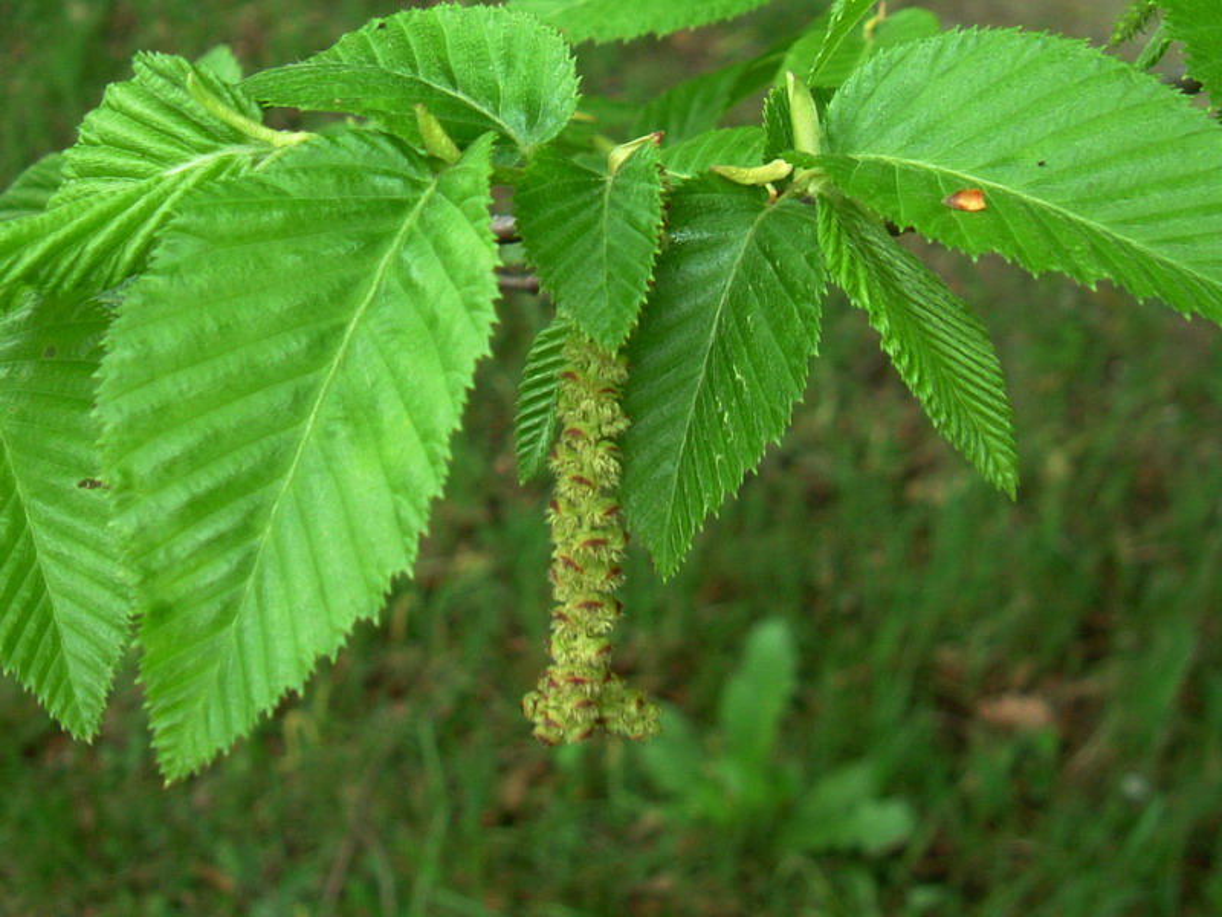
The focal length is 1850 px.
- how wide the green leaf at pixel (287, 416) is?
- ~40 mm
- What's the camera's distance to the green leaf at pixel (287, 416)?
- ~207 mm
